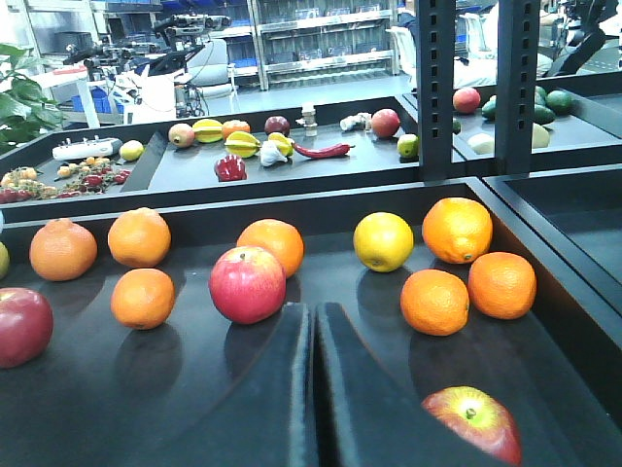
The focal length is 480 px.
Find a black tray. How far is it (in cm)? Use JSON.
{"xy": [88, 410], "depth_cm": 50.7}
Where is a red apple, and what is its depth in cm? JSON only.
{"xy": [248, 282], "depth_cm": 57.7}
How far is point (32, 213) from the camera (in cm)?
96.2
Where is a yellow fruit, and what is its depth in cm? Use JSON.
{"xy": [384, 240], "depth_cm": 65.9}
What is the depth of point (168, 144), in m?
1.614
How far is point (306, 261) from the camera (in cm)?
76.3
